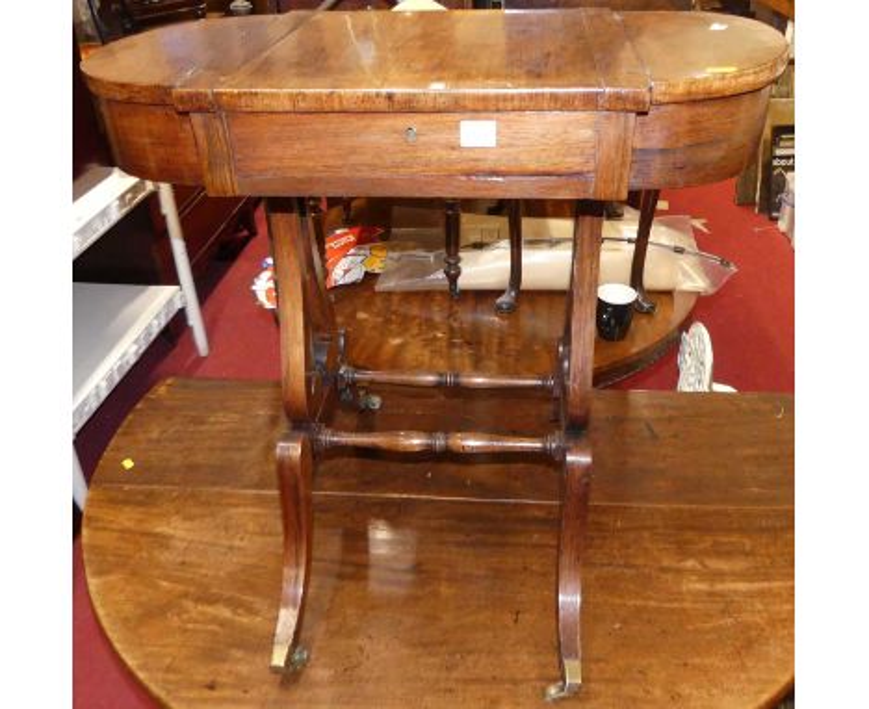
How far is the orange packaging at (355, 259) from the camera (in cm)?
237.5
